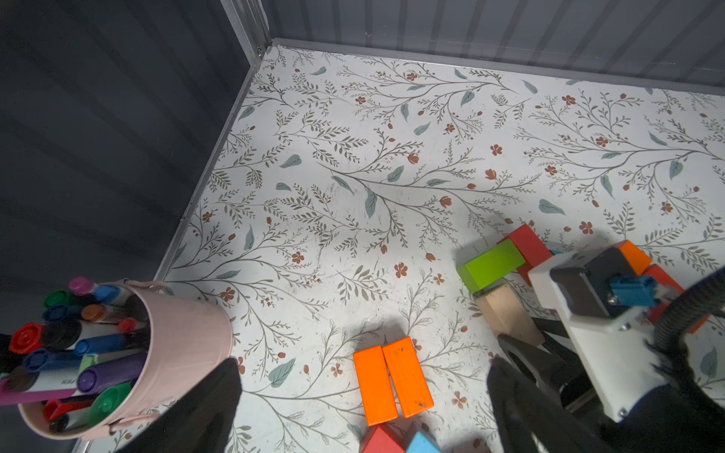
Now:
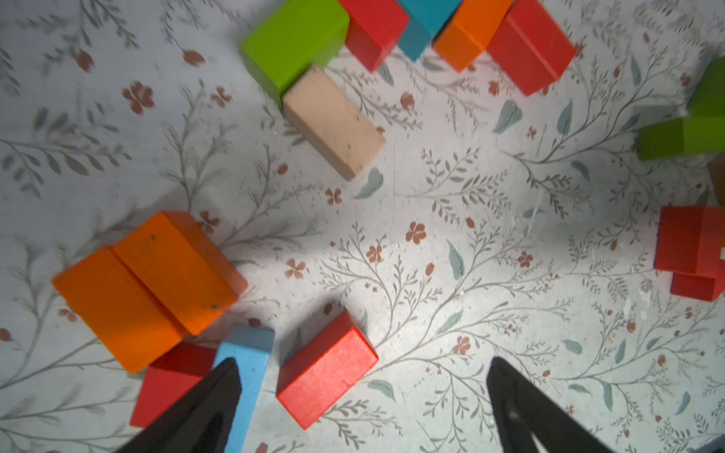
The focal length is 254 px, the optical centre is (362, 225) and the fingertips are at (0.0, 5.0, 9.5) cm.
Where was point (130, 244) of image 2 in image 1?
[391, 349]
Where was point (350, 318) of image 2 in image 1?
out of view
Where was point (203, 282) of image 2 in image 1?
[419, 386]
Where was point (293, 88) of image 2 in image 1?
[492, 292]
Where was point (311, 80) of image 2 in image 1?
[500, 290]
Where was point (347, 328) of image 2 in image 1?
out of view
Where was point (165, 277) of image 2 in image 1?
[401, 374]
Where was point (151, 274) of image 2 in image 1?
[396, 370]
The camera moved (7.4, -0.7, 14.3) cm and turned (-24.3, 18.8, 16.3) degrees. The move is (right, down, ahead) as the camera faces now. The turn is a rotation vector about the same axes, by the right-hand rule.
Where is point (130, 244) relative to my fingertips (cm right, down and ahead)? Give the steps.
Match in image 1: (391, 349)
Lens distortion: small
Without the rotation = (391, 349) rotated by (24.3, -18.8, -16.3) degrees = (324, 233)
Shift in x = 324 - 130 = 194 px
Pixels from centre = 324 - 362 = -38 px
Depth = (focal length * move right - pixels from centre * move ahead) / shift = (254 * 7.4 - (-38) * 14.3) / 194 = (1879.6 - (-543.4)) / 194 = 2423 / 194 = 12.5 cm
Right of the camera = (x - centre x) * depth / focal length = (130 - 362) * 12.5 / 254 = -11.4 cm
Down from the camera = (y - centre y) * depth / focal length = (244 - 225) * 12.5 / 254 = 0.9 cm
Offset = (right, down, depth) - fingertips = (-11.4, 0.9, 12.5) - (0.0, 5.0, 9.5) = (-11.4, -4.1, 3.0) cm
Between the fingers? no
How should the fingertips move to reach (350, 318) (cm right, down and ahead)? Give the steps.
Match in image 1: out of view, so can't triangulate
Depth ~ 17.1 cm
Right of the camera ~ -0.8 cm
Down from the camera ~ 5.8 cm
Offset = (right, down, depth) - fingertips = (-0.8, 5.8, 17.1) - (0.0, 5.0, 9.5) = (-0.8, 0.8, 7.6) cm
Between the fingers? no
